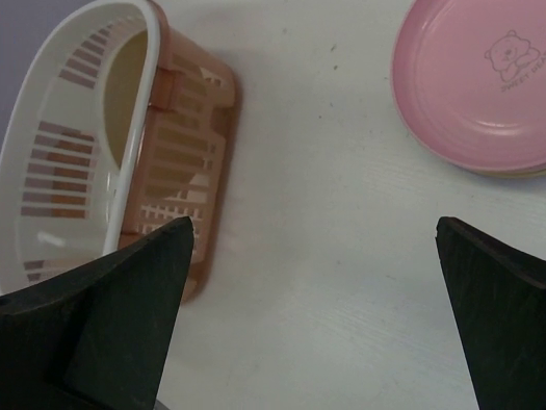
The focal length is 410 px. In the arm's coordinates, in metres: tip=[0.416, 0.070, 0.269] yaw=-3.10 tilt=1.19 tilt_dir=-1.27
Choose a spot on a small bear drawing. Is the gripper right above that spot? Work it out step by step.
Small bear drawing: at (511, 53)
Going straight down, the gripper lands at: (476, 255)
Gap right in the picture ≈ 0.057 m
Gap up in the picture ≈ 0.161 m
Picture right, in the arm's axes = (cos(yaw), sin(yaw)) = (cos(-3.10), sin(-3.10)) = (-0.999, -0.042)
Picture up, in the arm's axes = (-sin(yaw), cos(yaw)) = (0.042, -0.999)
Move = gap right · picture right + gap up · picture up = 0.057 · (-0.999, -0.042) + 0.161 · (0.042, -0.999) = (-0.050, -0.163) m
New position = tip + move = (0.416, 0.070) + (-0.050, -0.163) = (0.366, -0.093) m
Length of the move = √((-0.050)² + (-0.163)²) = 0.170 m
Lined up (within 0.02 m)? 0.170 ≥ 0.02, so no
